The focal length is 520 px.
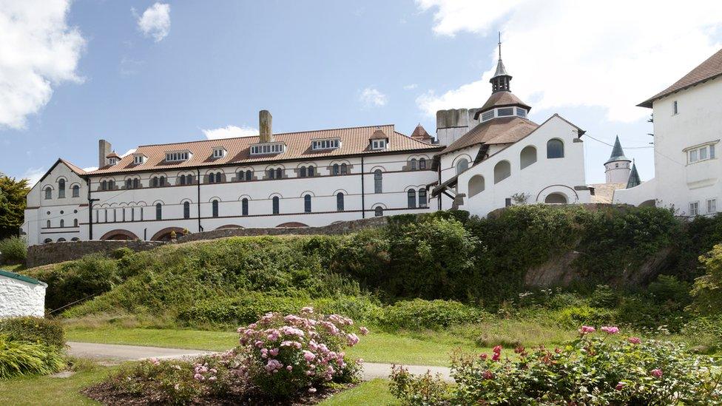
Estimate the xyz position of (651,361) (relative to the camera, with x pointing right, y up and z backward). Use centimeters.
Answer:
(415, -227, -741)

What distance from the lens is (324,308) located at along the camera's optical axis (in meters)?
22.2

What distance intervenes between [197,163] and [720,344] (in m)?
44.0

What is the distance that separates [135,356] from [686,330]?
60.5 feet

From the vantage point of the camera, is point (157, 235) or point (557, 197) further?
point (157, 235)

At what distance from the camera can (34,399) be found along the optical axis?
9930 millimetres

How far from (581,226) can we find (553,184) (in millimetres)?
5505

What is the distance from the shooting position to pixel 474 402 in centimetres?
739

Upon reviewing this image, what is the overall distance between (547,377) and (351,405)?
11.8ft

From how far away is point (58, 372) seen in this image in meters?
12.6

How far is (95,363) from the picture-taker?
43.2ft

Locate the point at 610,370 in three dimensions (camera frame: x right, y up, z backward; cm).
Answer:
(355, -239, -738)

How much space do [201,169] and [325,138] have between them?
479 inches

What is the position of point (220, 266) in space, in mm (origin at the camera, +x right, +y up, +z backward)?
(-7549, -3408, -27797)

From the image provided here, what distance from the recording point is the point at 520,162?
32000mm

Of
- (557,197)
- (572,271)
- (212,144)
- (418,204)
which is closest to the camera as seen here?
(572,271)

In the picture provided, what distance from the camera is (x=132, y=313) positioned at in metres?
24.2

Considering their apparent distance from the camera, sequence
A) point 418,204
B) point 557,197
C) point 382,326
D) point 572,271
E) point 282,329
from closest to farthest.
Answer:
point 282,329
point 382,326
point 572,271
point 557,197
point 418,204

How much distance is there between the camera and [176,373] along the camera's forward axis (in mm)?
10078

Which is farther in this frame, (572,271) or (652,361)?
(572,271)

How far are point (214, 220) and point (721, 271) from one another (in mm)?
40847

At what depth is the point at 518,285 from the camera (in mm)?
25078

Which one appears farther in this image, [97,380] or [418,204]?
[418,204]
